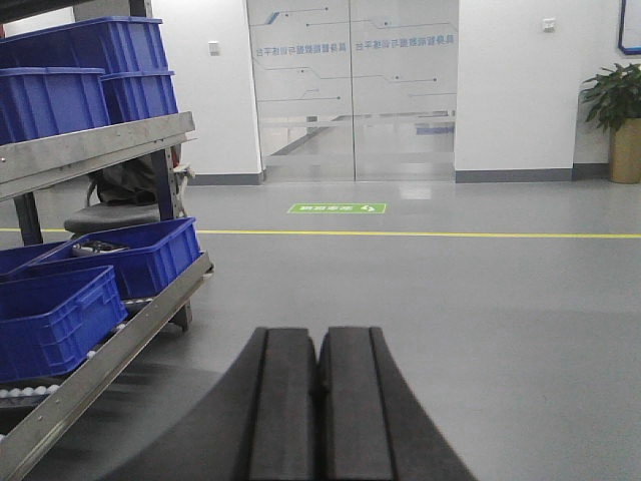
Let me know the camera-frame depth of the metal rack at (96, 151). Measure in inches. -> 48.3 in
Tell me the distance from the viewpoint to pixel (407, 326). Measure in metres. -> 1.978 m
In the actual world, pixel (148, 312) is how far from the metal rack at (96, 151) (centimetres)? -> 50.3 cm
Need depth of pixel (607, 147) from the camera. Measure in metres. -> 4.092 m
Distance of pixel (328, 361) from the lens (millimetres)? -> 106 mm
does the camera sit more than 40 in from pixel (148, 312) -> yes
